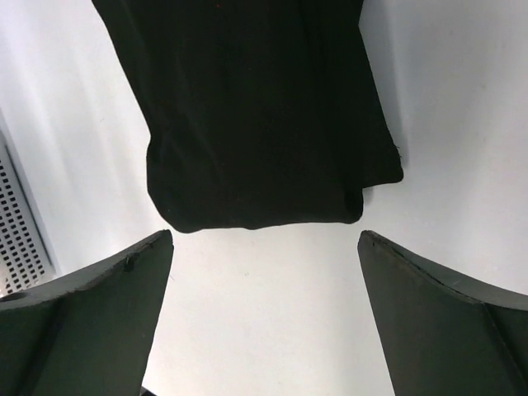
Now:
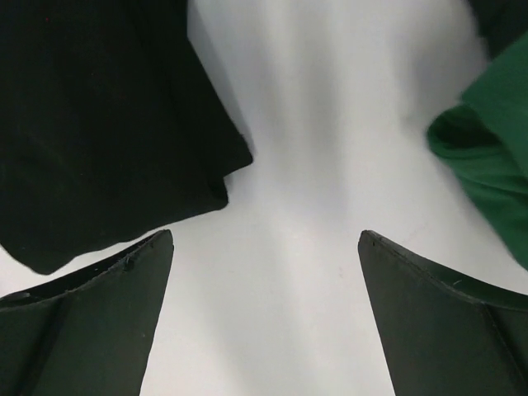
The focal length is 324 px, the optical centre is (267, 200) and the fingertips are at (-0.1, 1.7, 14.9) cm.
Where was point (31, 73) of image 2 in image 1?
[196, 57]
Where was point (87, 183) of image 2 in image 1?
[225, 171]
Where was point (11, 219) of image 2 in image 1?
[162, 185]
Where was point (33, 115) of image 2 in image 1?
[191, 97]
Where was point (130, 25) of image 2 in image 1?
[295, 17]
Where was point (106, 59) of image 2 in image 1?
[264, 53]
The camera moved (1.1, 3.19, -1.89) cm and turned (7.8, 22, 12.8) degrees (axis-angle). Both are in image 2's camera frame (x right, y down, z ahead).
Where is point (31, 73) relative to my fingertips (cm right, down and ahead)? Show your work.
Same point in image 1: (196, 57)
Lens distortion: small
Corrected for the turn = (196, 57) rotated by (-7.8, -22, -12.8) degrees = (22, 122)
Shift in y = 122 - 73 = 49 px
Pixels from centre = 122 - 200 = -78 px
Depth = (focal length × move down - pixels from centre × move ahead) / shift = (324 × 3.19 - (-78) × (-1.89)) / 49 = (1033.56 - 147.42) / 49 = 886.14 / 49 = 18.1 cm
Right of the camera ≈ -13.4 cm
Down from the camera ≈ -7.2 cm
Offset = (right, down, depth) - fingertips = (-13.4, -7.2, 18.1) - (-0.1, 1.7, 14.9) = (-13.3, -8.9, 3.2) cm
Would closing now pinch that exact spot? no
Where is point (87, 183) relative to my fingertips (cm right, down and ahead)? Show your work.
Same point in image 1: (225, 171)
Lens distortion: small
Corrected for the turn = (225, 171) rotated by (-7.8, -22, -12.8) degrees = (84, 241)
Shift in y = 241 - 183 = 58 px
Pixels from centre = 241 - 200 = 41 px
Depth = (focal length × move down - pixels from centre × move ahead) / shift = (324 × 3.19 - 41 × (-1.89)) / 58 = (1033.56 - (-77.49)) / 58 = 1111.05 / 58 = 19.2 cm
Right of the camera ≈ -10.9 cm
Down from the camera ≈ -1.0 cm
Offset = (right, down, depth) - fingertips = (-10.9, -1.0, 19.2) - (-0.1, 1.7, 14.9) = (-10.8, -2.7, 4.3) cm
Would closing now pinch that exact spot? no
